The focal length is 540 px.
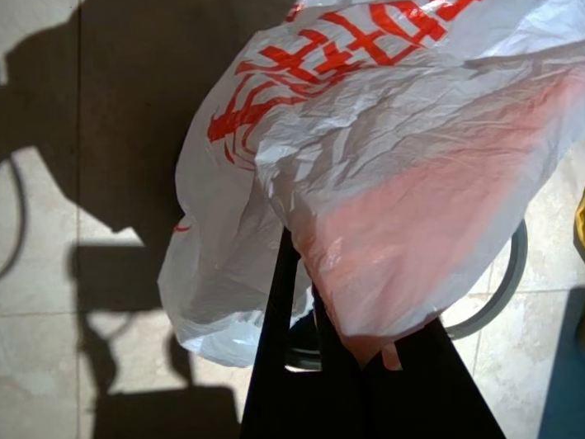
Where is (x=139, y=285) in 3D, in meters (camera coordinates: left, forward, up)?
(0.189, 0.653, -0.081)

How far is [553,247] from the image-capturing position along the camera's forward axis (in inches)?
33.82

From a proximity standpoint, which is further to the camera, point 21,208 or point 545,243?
point 545,243

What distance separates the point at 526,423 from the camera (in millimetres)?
930

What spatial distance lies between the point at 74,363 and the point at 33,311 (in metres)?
0.082

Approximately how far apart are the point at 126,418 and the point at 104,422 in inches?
1.08

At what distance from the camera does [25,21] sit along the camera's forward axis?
0.555 m

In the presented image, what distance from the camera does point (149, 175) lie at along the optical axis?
25.07 inches

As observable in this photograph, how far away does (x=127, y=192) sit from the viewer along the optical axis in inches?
24.84

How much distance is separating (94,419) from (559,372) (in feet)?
2.520

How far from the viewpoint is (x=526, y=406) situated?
923 millimetres

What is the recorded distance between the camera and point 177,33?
0.612m

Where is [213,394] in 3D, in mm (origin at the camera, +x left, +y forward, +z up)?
(108, 718, -237)

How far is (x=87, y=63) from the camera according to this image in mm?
586

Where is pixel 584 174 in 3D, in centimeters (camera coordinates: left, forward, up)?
(-45.6, 84.4, 7.0)

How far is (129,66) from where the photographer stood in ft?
1.977

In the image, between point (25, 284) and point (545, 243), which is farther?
point (545, 243)

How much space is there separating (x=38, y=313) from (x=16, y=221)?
0.111 metres

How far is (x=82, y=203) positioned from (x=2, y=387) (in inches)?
9.40

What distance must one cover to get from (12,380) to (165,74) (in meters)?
0.403
